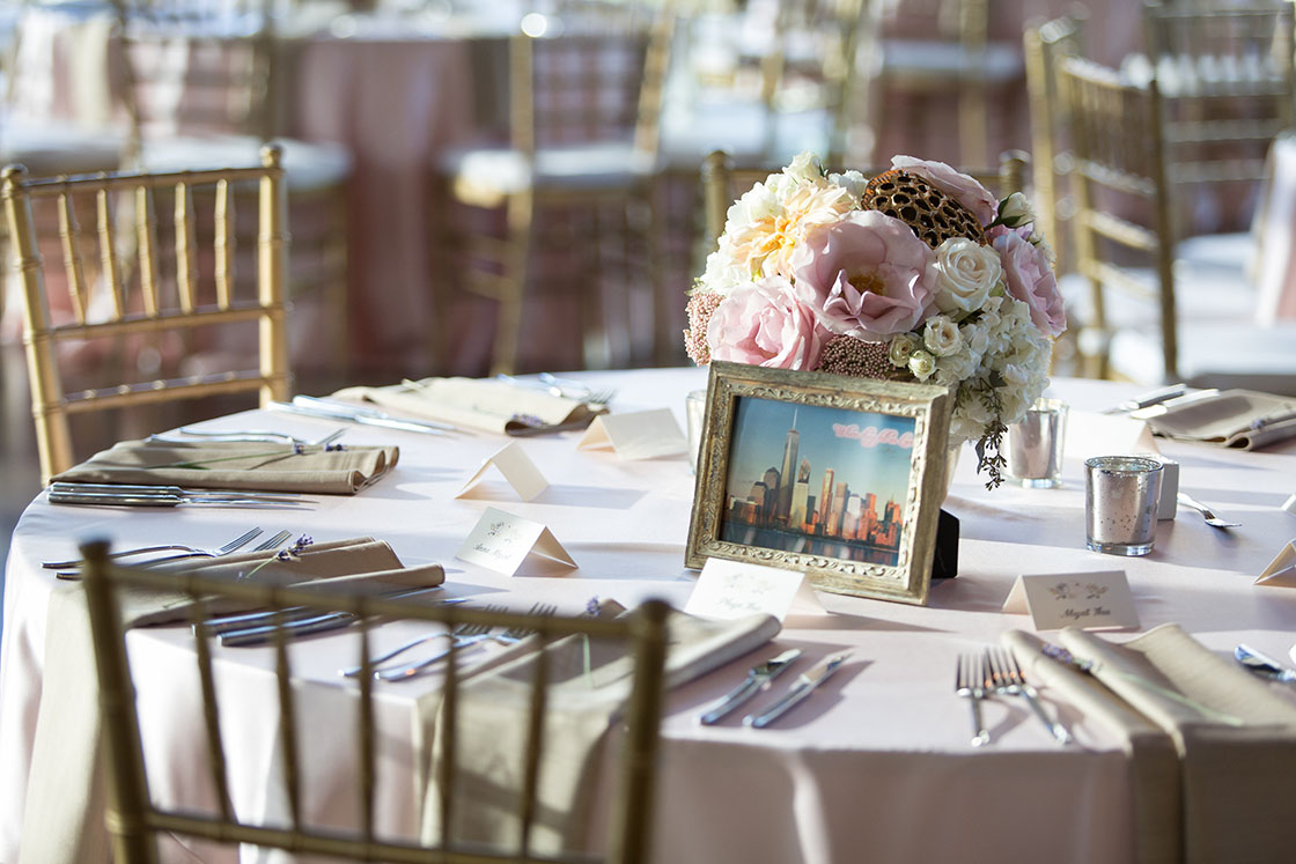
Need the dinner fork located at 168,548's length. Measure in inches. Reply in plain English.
The span of the dinner fork located at 168,548 along its longest direction is 7.5in.

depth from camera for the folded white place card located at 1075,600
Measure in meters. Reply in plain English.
The folded white place card located at 1075,600 lies at roughly 1.725m from the camera.

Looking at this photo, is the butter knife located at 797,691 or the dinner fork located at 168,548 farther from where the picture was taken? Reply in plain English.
As for the butter knife located at 797,691 and the dinner fork located at 168,548, the farther away is the dinner fork.

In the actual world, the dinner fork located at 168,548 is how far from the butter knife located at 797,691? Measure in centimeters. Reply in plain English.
The segment joining the dinner fork located at 168,548 and the butter knife located at 797,691 has a length of 53.9cm.

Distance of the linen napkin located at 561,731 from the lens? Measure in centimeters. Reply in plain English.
From the viewpoint of this photo, the linen napkin located at 561,731 is 154.0cm away.

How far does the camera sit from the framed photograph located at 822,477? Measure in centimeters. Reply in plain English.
From the lens, the framed photograph located at 822,477 is about 182.1cm away.

